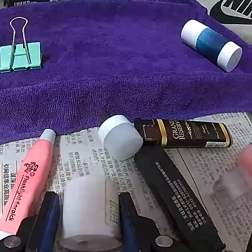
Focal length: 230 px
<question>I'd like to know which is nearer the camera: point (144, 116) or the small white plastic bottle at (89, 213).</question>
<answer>small white plastic bottle at (89, 213)</answer>
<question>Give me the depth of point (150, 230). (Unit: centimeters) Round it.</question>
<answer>9</answer>
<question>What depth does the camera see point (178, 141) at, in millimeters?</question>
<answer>155</answer>
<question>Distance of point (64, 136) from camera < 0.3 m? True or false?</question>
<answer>true</answer>
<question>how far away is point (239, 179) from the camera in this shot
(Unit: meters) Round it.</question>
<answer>0.15</answer>
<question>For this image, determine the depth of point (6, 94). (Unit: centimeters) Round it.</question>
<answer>12</answer>
